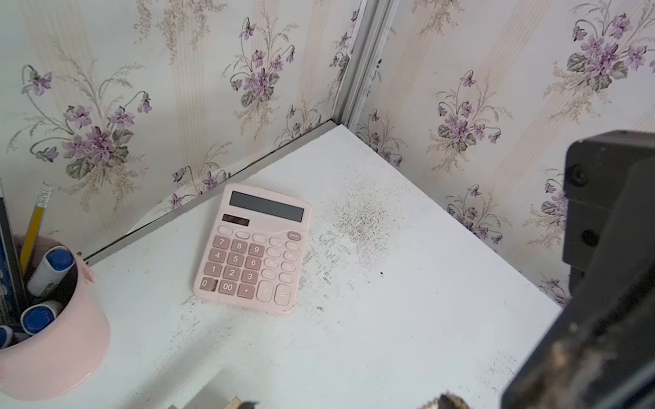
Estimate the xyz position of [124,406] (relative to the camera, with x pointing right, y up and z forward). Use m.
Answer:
(-0.190, -0.179, 0.351)

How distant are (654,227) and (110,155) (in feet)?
1.470

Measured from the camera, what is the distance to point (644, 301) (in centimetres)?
6.3

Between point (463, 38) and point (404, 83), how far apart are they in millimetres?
124

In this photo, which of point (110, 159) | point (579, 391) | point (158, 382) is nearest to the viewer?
point (579, 391)

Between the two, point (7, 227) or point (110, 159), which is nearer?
point (7, 227)

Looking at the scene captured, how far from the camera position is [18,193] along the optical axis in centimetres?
35.0

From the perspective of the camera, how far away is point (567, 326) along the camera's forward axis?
66mm

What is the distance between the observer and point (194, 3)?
374mm

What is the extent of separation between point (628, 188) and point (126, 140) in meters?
0.437

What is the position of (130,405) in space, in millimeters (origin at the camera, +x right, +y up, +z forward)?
(-186, -180, 353)

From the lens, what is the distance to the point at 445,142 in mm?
631

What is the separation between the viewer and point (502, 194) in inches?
23.79

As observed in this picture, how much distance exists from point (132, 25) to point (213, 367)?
1.057ft

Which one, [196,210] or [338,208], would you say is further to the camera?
[338,208]

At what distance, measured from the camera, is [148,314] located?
40.5cm

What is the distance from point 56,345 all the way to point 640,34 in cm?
66.2

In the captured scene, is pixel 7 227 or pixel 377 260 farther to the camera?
pixel 377 260

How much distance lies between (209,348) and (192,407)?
0.056m

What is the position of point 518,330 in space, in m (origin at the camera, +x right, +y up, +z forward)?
(0.284, -0.174, 0.505)

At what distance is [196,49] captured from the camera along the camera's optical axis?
407 millimetres

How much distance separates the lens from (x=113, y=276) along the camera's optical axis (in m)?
0.422

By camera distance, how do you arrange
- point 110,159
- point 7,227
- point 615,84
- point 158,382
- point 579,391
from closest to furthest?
point 579,391, point 7,227, point 158,382, point 110,159, point 615,84
